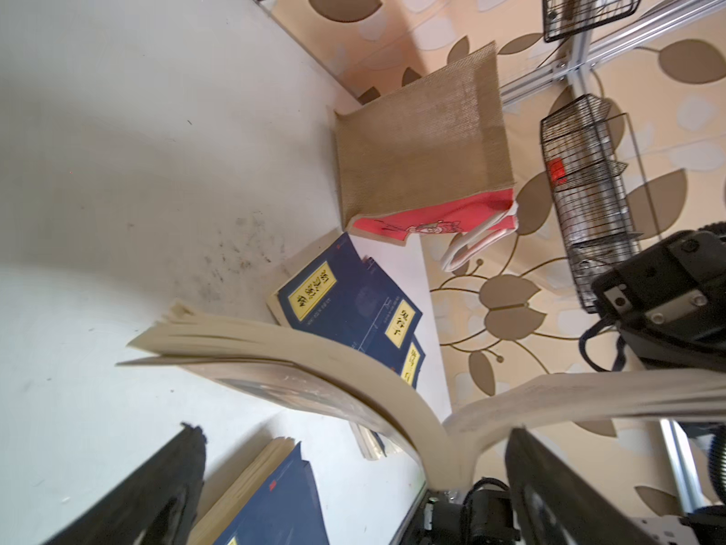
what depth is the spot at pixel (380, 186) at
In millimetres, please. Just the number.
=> 460
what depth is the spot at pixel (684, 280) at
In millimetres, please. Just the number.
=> 207
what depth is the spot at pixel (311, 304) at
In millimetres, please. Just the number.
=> 346
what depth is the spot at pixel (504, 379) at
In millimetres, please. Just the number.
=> 752
